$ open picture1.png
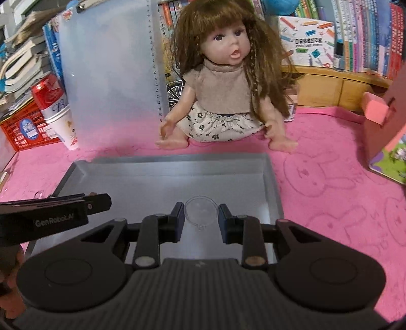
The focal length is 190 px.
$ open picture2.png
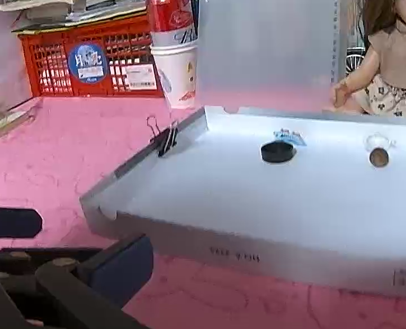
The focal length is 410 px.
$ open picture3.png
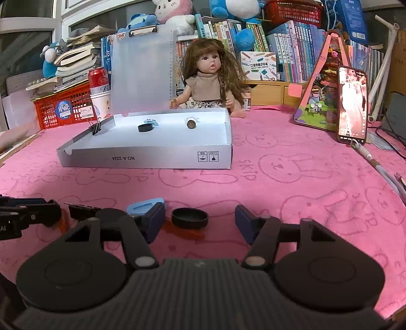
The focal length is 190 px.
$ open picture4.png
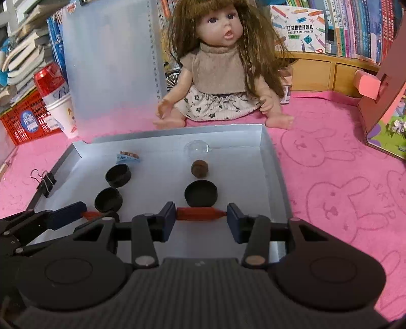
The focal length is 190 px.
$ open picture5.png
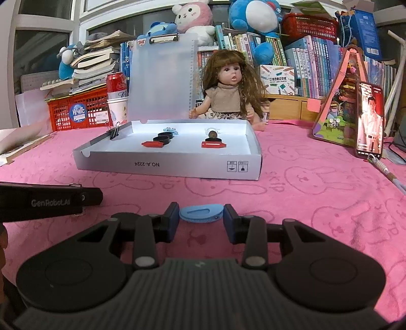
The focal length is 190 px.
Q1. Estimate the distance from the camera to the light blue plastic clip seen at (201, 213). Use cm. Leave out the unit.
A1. 15.8

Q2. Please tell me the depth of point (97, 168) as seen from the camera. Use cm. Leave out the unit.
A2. 27.5

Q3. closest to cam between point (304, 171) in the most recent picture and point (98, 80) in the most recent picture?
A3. point (304, 171) in the most recent picture

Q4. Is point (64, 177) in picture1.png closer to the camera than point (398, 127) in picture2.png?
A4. Yes

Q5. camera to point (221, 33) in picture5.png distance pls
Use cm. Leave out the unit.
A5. 53.7

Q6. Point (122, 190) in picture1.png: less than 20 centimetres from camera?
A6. No

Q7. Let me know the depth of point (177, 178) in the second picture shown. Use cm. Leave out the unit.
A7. 42.9

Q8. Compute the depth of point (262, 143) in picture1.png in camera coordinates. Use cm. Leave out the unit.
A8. 28.7

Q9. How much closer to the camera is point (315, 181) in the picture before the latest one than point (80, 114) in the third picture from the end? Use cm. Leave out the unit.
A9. 42.0

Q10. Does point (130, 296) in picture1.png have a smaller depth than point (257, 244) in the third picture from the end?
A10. Yes

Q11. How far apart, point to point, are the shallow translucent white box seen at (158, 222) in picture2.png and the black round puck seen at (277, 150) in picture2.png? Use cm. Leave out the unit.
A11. 17.2

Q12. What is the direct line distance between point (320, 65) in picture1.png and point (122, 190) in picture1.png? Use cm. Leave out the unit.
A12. 41.6

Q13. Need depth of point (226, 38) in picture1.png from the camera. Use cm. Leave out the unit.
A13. 20.1

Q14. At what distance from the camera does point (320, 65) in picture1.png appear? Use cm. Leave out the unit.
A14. 28.1

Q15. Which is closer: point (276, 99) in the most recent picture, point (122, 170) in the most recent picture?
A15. point (122, 170) in the most recent picture

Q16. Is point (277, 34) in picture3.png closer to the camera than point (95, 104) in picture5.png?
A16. Yes

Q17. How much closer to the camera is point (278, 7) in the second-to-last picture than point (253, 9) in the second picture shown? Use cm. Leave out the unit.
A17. 32.5

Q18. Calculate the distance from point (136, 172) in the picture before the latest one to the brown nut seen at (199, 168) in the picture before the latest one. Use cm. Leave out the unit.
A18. 8.4

